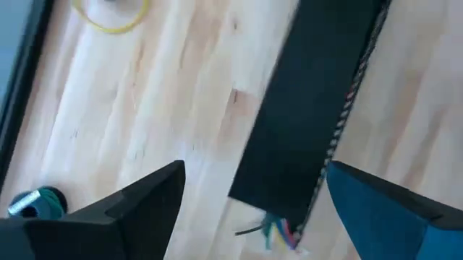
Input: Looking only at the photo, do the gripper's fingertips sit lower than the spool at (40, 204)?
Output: No.
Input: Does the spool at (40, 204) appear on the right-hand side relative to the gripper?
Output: No.
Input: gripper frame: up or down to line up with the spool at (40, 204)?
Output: Down.
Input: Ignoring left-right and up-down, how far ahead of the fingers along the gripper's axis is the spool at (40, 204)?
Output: Around 0.208 meters.
